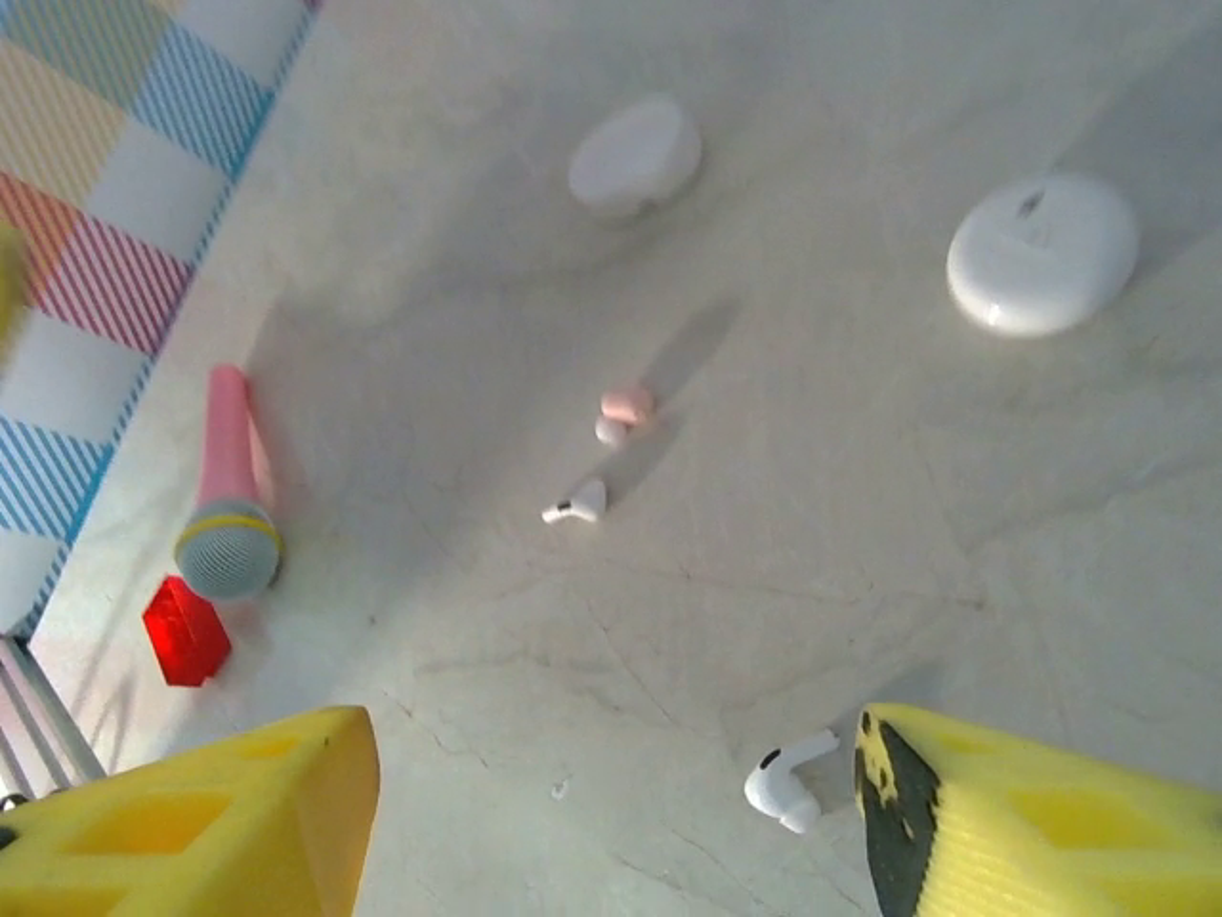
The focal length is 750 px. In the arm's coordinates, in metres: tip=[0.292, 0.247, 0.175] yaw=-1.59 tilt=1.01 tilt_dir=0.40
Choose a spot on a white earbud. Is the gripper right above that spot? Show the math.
White earbud: at (774, 788)
Going straight down, the gripper lands at: (910, 774)
Gap right in the picture: about -0.036 m
Gap up in the picture: about -0.003 m
Picture right, in the arm's axes = (cos(yaw), sin(yaw)) = (cos(-1.59), sin(-1.59)) = (-0.019, -1.000)
Picture up, in the arm's axes = (-sin(yaw), cos(yaw)) = (1.000, -0.019)
Move = gap right * picture right + gap up * picture up = -0.036 * (-0.019, -1.000) + (-0.003) * (1.000, -0.019) = (-0.002, 0.036) m
New position = tip + move = (0.292, 0.247) + (-0.002, 0.036) = (0.290, 0.283) m
Length of the move = sqrt((-0.002)^2 + 0.036^2) = 0.036 m
Lined up (within 0.02 m)? 0.036 >= 0.02, so no
